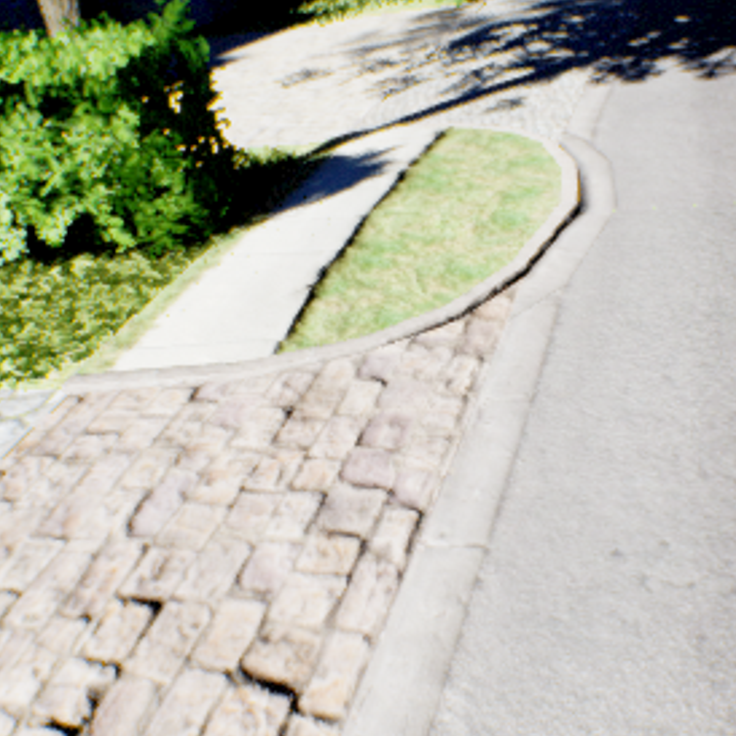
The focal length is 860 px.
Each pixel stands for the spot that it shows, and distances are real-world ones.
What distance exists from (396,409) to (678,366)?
1848 mm

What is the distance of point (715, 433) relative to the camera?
476 cm

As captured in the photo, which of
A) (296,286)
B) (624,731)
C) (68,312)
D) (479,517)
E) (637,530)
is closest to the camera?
(624,731)

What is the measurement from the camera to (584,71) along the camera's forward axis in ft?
40.0

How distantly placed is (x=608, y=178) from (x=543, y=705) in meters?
6.20

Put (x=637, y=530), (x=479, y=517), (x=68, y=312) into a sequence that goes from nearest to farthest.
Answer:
(x=637, y=530), (x=479, y=517), (x=68, y=312)

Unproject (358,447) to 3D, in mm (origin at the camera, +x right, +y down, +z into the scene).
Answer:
(-33, 488, 5363)

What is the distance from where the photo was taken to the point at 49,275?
9.10 meters

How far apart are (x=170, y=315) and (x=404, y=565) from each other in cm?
395

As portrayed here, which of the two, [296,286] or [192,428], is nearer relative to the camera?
[192,428]

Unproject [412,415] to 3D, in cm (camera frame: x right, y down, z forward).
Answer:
(31, 30, 554)

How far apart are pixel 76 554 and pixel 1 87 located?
218 inches

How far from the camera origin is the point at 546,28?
49.4ft

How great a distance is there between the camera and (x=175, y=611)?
14.7 feet

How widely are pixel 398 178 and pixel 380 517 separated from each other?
555cm

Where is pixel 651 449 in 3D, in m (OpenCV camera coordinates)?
(1.62, 0.46, 4.76)

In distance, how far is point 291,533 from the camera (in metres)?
4.81

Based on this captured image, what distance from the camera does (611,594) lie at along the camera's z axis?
3934 millimetres

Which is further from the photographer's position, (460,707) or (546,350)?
(546,350)

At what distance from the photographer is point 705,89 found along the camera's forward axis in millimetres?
10332

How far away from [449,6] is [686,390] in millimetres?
16779

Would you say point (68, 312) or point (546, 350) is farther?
point (68, 312)

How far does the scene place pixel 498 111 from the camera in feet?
36.7
